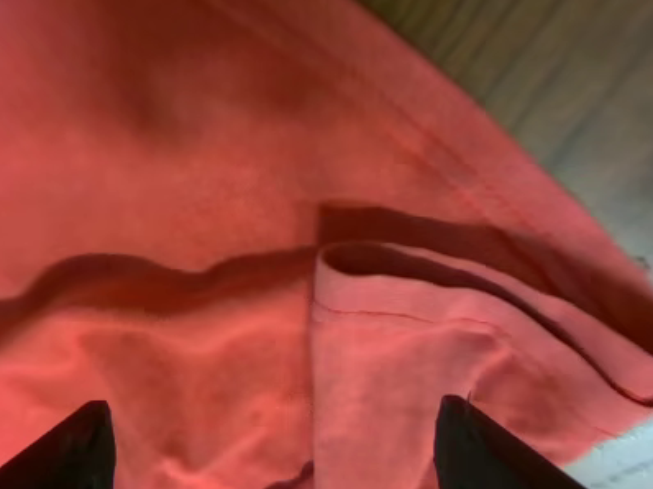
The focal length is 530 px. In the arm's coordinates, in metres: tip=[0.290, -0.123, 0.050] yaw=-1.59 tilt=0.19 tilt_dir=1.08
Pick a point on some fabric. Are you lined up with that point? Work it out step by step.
Fabric: at (132, 191)
Spot straight below the gripper: (306, 305)
Gap right in the picture ≈ -0.052 m
Gap up in the picture ≈ 0.028 m
Picture right, in the arm's axes = (cos(yaw), sin(yaw)) = (cos(-1.59), sin(-1.59)) = (-0.019, -1.000)
Picture up, in the arm's axes = (-sin(yaw), cos(yaw)) = (1.000, -0.019)
Move = gap right × picture right + gap up × picture up = -0.052 × (-0.019, -1.000) + 0.028 × (1.000, -0.019) = (0.029, 0.051) m
Goal = tip + move = (0.290, -0.123) + (0.029, 0.051) = (0.319, -0.072) m
Distance to move = √(0.029² + 0.051²) = 0.059 m
Lined up (within 0.02 m)? 0.059 ≥ 0.02, so no
